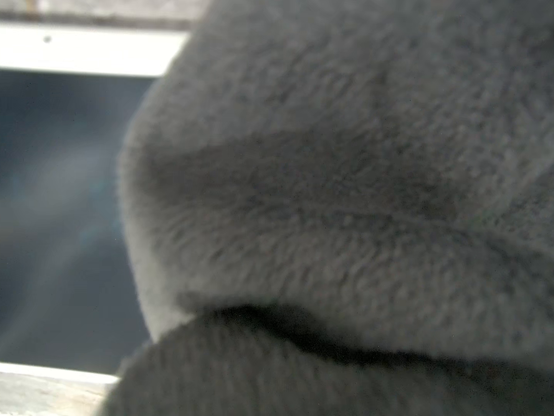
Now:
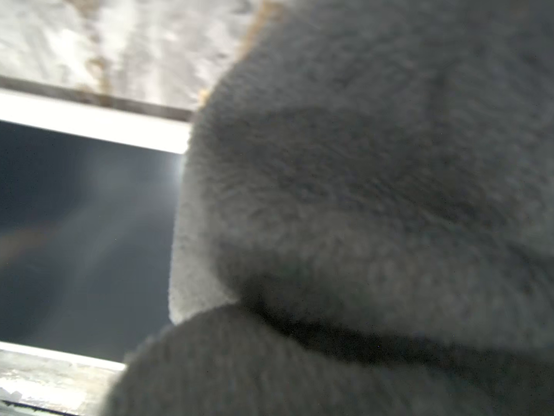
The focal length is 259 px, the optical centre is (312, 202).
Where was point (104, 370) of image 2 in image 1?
[13, 376]
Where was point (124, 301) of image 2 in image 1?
[7, 283]
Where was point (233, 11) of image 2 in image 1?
out of view
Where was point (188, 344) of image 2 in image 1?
on the gripper
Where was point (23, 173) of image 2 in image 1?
out of view
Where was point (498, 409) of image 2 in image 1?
on the gripper
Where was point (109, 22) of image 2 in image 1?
out of view
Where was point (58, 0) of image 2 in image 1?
out of view
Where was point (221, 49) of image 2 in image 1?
out of view
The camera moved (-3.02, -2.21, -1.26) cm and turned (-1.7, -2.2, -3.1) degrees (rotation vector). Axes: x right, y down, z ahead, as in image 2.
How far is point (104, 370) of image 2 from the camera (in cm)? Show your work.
Same point in image 1: (13, 376)
Lens distortion: small, but non-square pixels can throw off triangulation
Depth ≈ 15.7 cm
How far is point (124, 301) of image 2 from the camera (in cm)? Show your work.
Same point in image 1: (7, 283)
Lens distortion: small, but non-square pixels can throw off triangulation
Depth ≈ 11.8 cm
